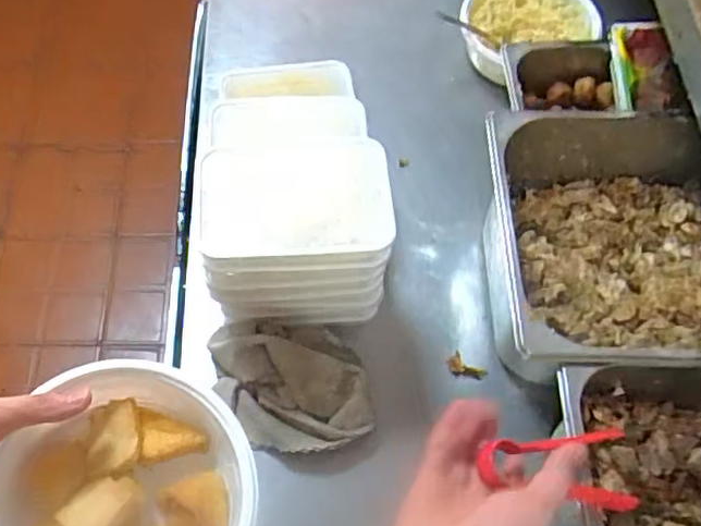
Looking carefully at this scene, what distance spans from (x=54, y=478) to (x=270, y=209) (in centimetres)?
26.8

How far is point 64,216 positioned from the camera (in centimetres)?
169.3

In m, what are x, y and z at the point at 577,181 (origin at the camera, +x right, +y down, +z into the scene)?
(0.246, -0.089, 0.754)

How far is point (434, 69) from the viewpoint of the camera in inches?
35.87

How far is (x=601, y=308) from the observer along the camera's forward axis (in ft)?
2.200

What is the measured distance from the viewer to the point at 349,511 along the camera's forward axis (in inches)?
24.36

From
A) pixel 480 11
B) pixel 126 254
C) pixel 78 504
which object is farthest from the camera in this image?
pixel 126 254

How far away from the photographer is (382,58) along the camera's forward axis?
0.917 meters

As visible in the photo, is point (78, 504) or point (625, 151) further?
point (625, 151)

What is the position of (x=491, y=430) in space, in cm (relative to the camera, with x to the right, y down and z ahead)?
(10.0, 12.0, 48.0)

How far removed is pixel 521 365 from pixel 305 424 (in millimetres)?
226

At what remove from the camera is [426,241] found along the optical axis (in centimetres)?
80.3

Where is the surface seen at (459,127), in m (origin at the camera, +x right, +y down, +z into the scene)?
(0.143, -0.179, 0.896)

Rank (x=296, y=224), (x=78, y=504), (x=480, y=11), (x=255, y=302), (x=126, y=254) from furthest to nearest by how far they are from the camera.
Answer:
(x=126, y=254), (x=480, y=11), (x=255, y=302), (x=296, y=224), (x=78, y=504)

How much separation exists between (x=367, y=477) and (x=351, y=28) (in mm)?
615

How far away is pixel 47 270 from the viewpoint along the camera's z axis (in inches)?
62.89

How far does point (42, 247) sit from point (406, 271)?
1231 millimetres

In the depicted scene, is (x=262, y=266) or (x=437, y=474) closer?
(x=437, y=474)

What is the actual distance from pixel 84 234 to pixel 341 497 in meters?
1.294

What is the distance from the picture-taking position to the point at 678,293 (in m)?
0.680

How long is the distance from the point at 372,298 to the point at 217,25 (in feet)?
1.814

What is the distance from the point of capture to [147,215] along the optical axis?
67.26 inches

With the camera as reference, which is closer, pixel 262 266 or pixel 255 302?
pixel 262 266
